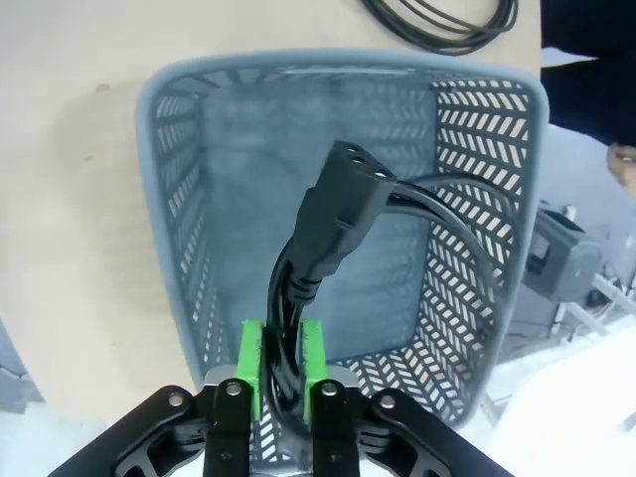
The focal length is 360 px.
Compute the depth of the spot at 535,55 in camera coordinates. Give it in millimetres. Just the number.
282

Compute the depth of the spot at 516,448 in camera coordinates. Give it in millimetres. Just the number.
584

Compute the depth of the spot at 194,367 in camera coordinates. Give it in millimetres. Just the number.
200

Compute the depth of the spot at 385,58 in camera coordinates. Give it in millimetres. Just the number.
149

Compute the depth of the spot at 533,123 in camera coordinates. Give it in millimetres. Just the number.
184

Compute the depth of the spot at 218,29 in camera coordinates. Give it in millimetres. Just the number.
231

